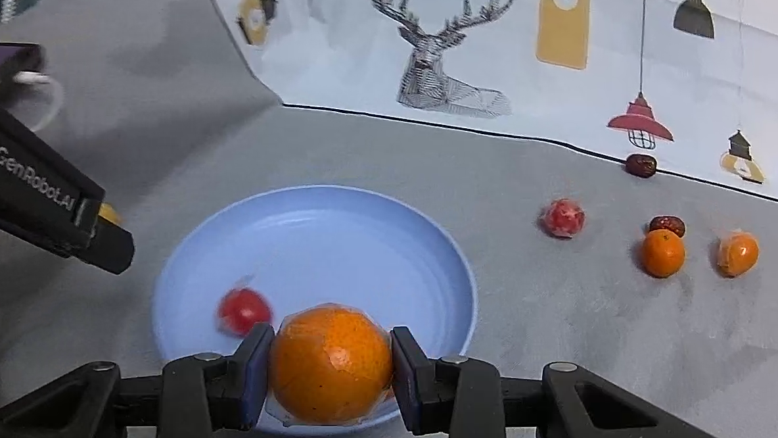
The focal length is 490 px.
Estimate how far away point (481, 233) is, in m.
0.366
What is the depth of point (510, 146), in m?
0.451
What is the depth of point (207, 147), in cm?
43.8
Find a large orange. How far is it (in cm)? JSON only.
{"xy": [331, 364], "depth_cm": 11.7}
